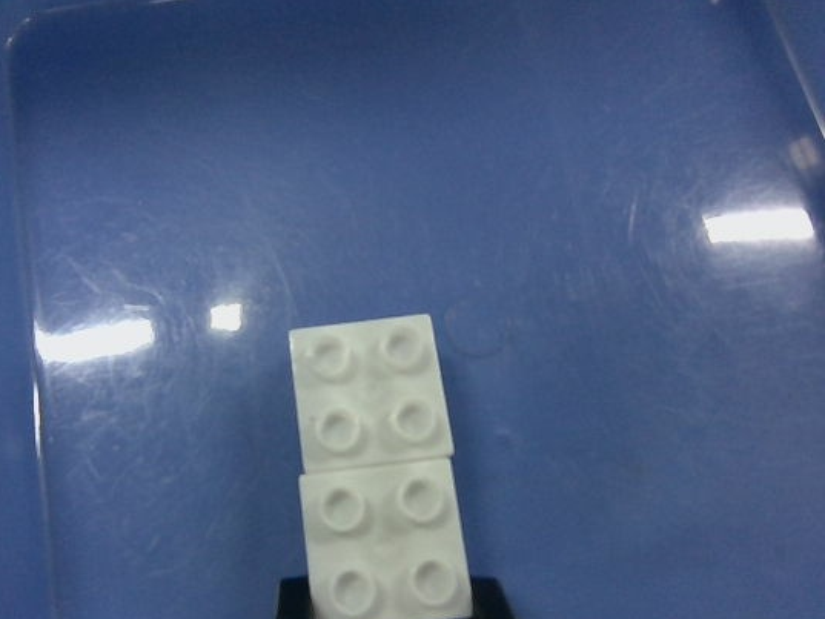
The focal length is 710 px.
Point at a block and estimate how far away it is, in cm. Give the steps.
Pixel: (386, 556)
Edge pixels: (307, 556), (461, 536)
Size in pixels = √((461 - 307)² + (556 - 536)²) = 155 px
True size ≈ 3.1 cm
Distance from the camera = focal length · true size / size in pixels = 710 · 3.1 / 155 = 14.2 cm
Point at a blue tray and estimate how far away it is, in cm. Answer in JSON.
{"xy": [120, 189], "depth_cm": 18.7}
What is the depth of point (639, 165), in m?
0.189
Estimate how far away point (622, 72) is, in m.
0.198
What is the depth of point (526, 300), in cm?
17.8
